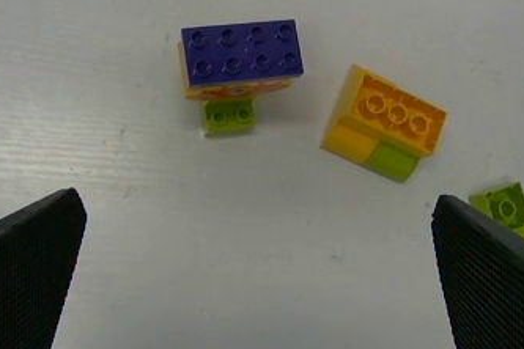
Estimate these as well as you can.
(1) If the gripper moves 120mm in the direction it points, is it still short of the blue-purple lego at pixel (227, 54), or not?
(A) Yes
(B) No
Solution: (A) Yes
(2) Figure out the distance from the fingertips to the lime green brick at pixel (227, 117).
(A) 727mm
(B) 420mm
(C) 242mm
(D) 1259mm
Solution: (C) 242mm
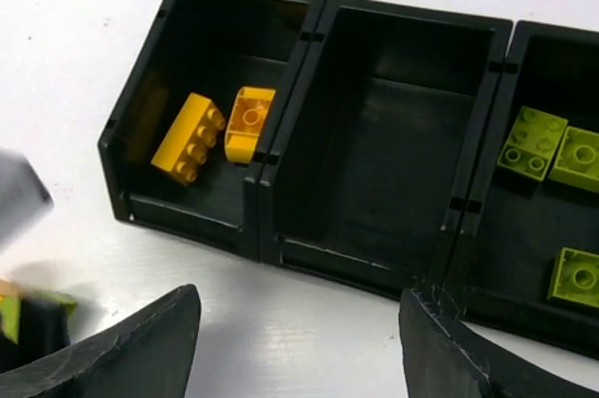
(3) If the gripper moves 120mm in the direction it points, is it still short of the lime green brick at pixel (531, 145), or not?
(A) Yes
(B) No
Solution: (A) Yes
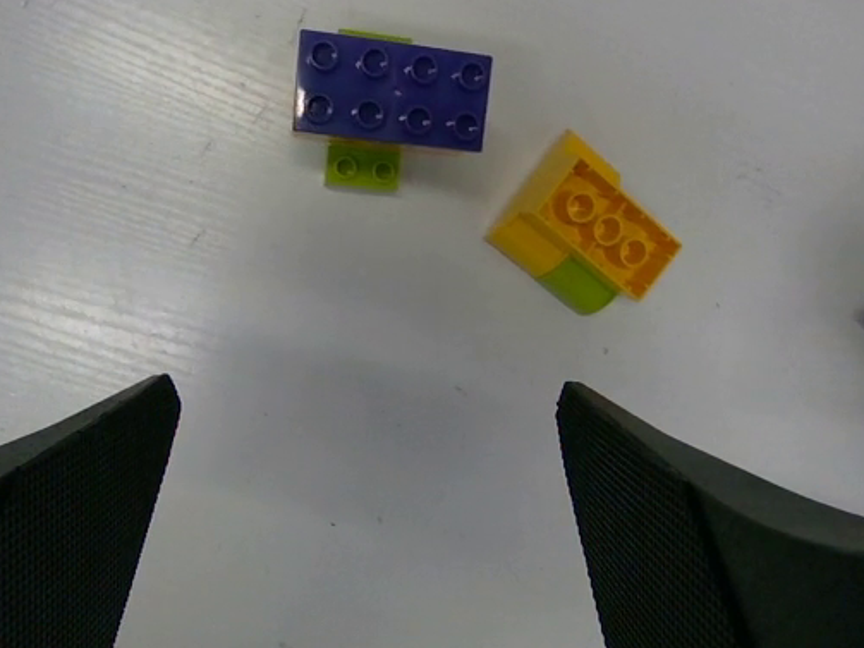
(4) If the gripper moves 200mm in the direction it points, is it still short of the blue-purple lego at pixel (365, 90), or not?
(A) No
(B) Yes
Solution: (A) No
